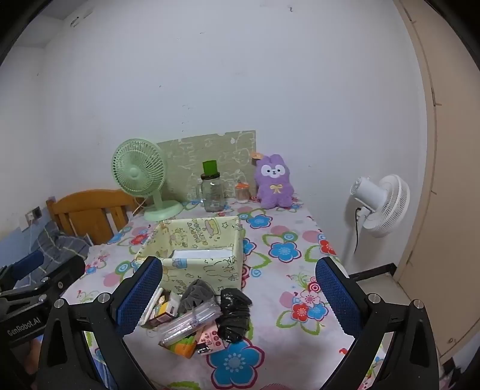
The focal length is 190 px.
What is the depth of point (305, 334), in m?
0.227
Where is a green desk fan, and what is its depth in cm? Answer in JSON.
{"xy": [139, 163], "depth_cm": 53.4}
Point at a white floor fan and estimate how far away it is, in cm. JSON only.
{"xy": [385, 202], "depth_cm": 57.5}
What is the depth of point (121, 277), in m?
0.379
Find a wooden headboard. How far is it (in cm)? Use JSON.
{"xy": [82, 209], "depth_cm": 83.0}
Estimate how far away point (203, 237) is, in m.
0.441
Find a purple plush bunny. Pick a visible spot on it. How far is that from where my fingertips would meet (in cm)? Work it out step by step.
Where the fingertips would meet: pixel (240, 256), depth ~ 12.9 cm
Purple plush bunny: pixel (272, 174), depth ~ 67.1 cm
Forward = object depth - fingertip depth = 67.1 - 12.9 = 54.2 cm
Right of the fingertips ~ 12.4 cm
Down from the fingertips ~ -15.3 cm
Total distance = sqrt(forward**2 + right**2 + down**2) = sqrt(54.2**2 + 12.4**2 + (-15.3)**2) = 57.7 cm
